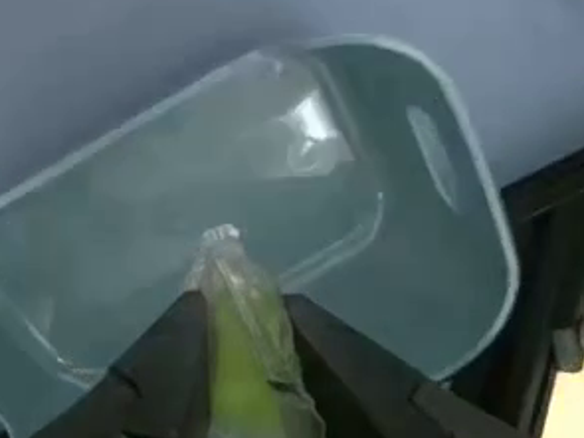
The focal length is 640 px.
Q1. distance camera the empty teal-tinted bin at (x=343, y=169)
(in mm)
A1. 211

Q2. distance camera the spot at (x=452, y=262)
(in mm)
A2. 192

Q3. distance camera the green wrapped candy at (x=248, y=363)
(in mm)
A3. 99

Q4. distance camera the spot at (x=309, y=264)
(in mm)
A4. 224

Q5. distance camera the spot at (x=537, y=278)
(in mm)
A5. 203

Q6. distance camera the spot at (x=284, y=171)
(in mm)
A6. 206

